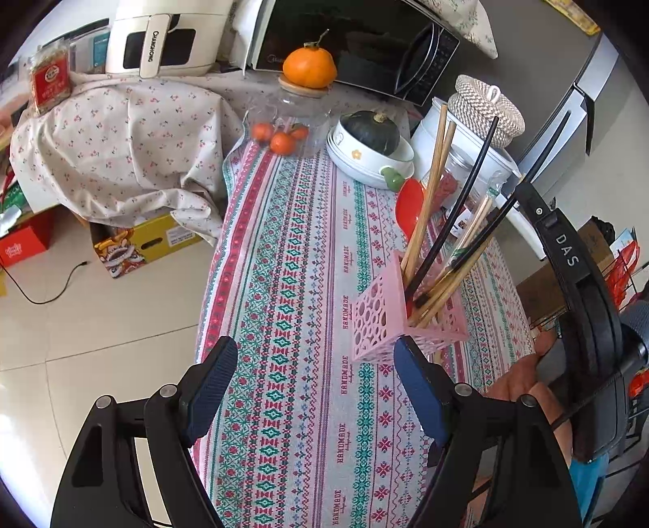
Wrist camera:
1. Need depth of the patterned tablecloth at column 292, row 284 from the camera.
27.3cm.
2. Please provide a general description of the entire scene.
The scene shows a table covered with a colourful patterned cloth, on which a pink perforated basket holds several chopsticks. Bowls, a squash, a small pumpkin and kitchen appliances stand towards the back, with a tiled floor visible to the left. Black gripper jaws extend into the foreground, and a hand is visible on the right.
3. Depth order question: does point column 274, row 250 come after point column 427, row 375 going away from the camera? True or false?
True.
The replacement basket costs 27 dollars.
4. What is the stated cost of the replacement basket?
The stated cost of the replacement basket is 27 dollars.
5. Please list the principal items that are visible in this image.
The items in view include a pink basket holding chopsticks, a patterned tablecloth, white bowls, a dark green squash, a small orange pumpkin, a glass bowl, a microwave and black gripper jaws.
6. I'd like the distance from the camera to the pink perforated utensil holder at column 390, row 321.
19.0cm.
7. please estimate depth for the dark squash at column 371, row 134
35.0cm.
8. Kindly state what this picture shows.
The picture shows a black gripper positioned before a cloth-covered table bearing a pink basket of chopsticks, with bowls, squashes and kitchen appliances behind it.
